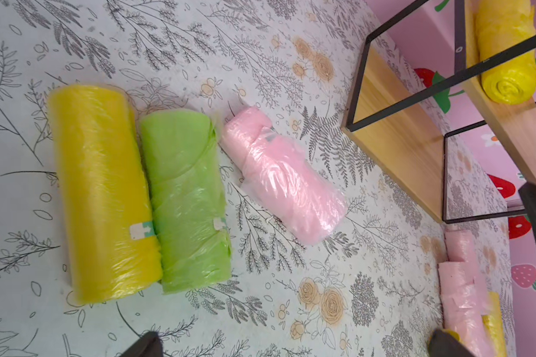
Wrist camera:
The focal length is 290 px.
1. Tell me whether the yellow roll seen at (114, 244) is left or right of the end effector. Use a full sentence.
To center on the yellow roll seen at (114, 244), the arm must translate left.
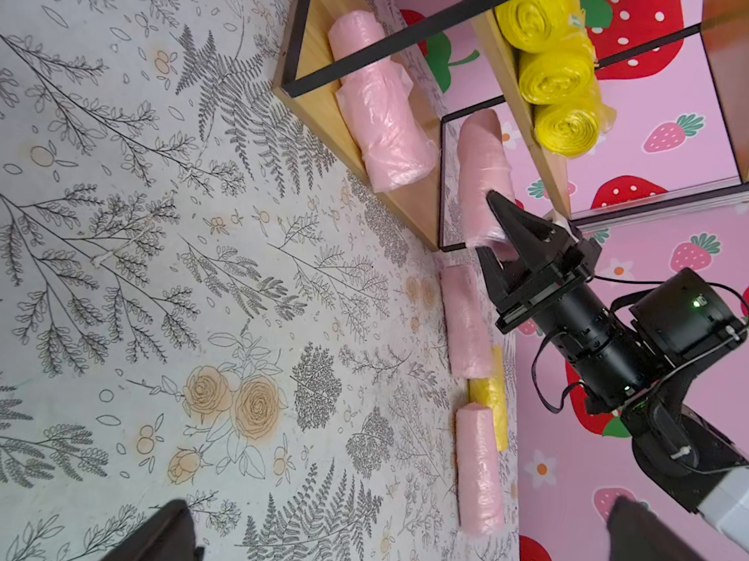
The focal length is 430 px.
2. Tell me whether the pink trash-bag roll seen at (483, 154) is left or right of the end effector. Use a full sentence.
To center on the pink trash-bag roll seen at (483, 154), the arm must translate right.
